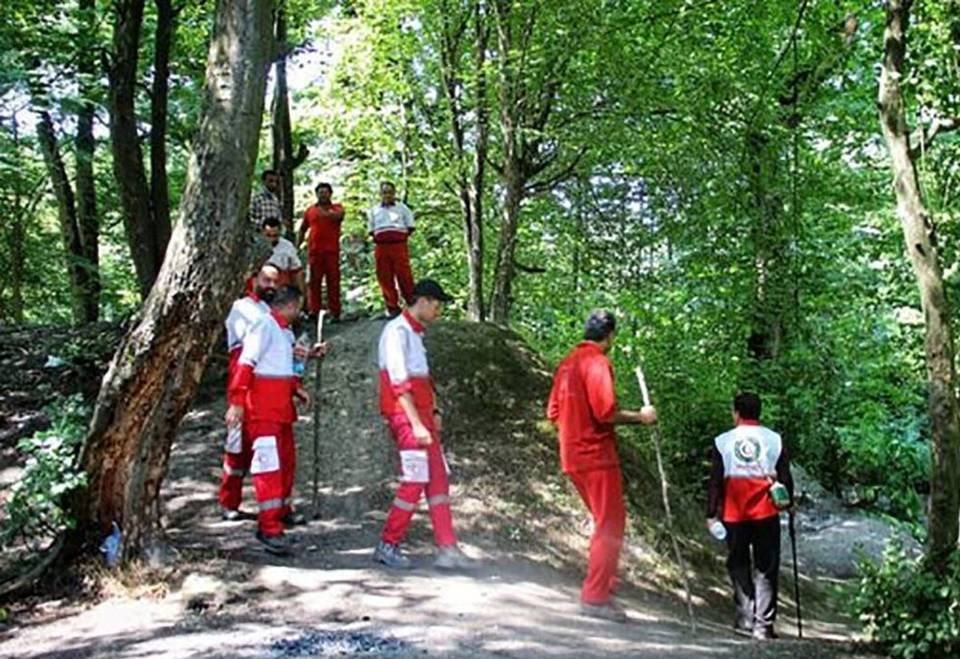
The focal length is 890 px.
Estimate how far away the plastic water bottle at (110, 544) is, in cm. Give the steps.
Edges: (114, 522), (108, 564)
Actual size ≈ 29.8 cm
Apparent size = √((114 - 108)² + (564 - 522)²) = 42 px
Depth = focal length · actual size / apparent size = 890 · 29.8 / 42 = 631.5 cm
